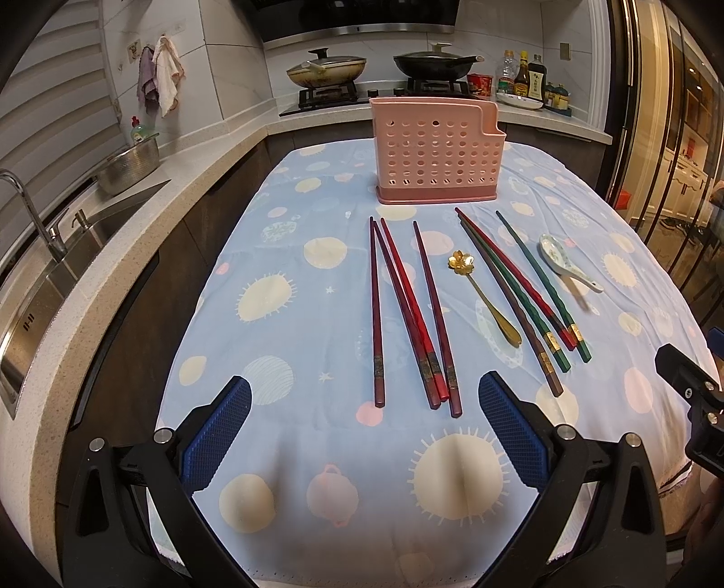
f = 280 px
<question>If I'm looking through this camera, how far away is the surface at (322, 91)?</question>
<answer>89.4 centimetres</answer>
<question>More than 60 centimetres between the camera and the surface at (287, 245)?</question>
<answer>no</answer>
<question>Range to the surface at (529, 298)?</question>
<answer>24.2 centimetres</answer>
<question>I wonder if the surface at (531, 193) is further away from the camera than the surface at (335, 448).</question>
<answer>yes</answer>
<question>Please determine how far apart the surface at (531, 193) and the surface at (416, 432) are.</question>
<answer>42.0 centimetres</answer>
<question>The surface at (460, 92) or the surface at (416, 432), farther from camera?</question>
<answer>the surface at (460, 92)</answer>
